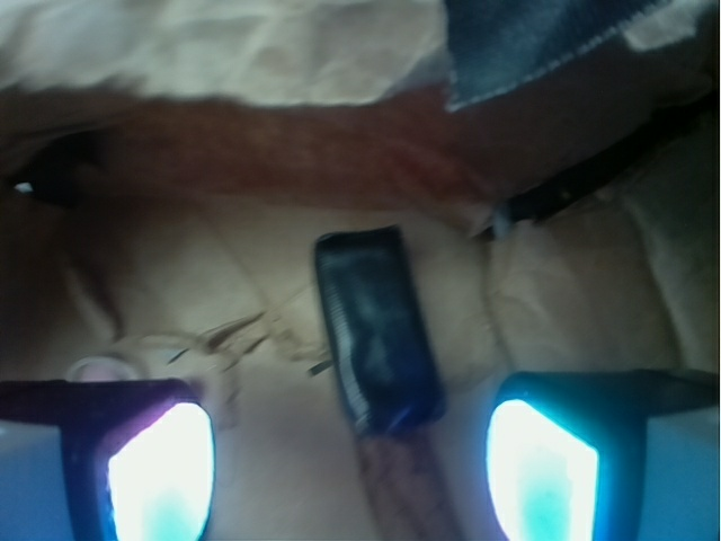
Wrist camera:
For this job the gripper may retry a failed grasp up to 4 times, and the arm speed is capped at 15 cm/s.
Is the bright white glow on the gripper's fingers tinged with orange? No, the glow on the fingers is tinged with cyan and blue, with some purple on the left one.
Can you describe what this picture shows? A dim, blurry view past two brightly glowing gripper fingers shows a dark rectangular item lying on a wrinkled tan surface, with pale crumpled material and a piece of blue fabric along the top.
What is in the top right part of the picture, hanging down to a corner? A piece of blue, denim-like fabric
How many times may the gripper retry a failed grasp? It may retry a failed grasp up to 4 times.
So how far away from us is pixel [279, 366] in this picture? 121 mm
